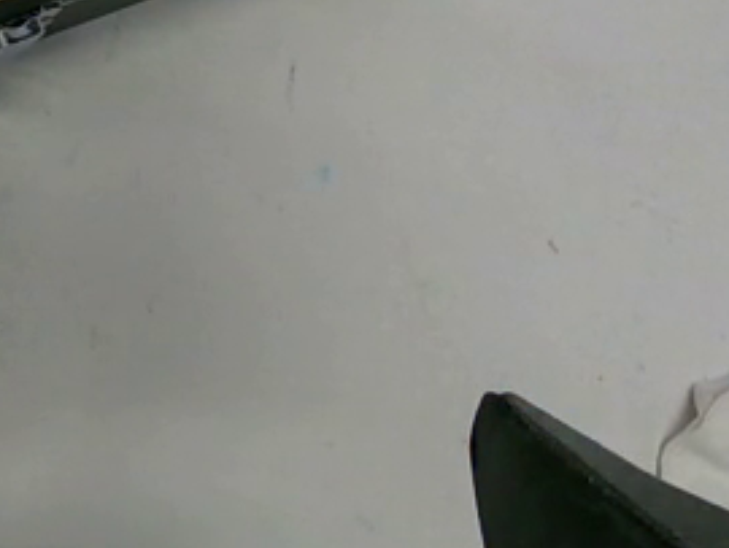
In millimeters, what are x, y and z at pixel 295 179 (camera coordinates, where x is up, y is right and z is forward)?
(32, -24, 362)

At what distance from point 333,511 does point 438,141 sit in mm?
139

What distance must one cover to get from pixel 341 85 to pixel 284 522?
0.152 metres

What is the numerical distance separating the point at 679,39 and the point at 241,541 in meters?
0.285

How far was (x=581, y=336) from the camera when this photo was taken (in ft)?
1.402

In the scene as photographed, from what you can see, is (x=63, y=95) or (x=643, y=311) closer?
(x=63, y=95)

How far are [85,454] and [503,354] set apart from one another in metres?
0.165

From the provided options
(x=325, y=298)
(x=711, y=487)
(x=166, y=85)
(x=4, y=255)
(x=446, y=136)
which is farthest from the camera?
(x=711, y=487)

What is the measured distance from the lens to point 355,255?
1.223ft

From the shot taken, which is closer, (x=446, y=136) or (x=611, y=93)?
(x=446, y=136)

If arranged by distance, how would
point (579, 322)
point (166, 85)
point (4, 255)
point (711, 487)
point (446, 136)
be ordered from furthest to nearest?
1. point (711, 487)
2. point (579, 322)
3. point (446, 136)
4. point (166, 85)
5. point (4, 255)

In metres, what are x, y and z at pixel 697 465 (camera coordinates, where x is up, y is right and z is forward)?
(-0.079, 0.135, 0.456)

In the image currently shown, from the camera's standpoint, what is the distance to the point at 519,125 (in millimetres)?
419

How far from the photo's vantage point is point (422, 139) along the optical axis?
0.393 meters

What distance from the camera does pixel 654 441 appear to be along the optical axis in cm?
44.4

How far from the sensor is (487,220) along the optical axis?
0.406m

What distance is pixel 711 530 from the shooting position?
100 millimetres

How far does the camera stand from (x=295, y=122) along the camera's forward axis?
364 mm

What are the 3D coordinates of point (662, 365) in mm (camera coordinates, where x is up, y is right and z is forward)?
(-37, 119, 450)

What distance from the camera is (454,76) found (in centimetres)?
40.4

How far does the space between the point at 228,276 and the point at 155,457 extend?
6.3 cm

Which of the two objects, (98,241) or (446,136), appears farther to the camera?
(446,136)

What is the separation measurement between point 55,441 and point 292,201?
0.114 m
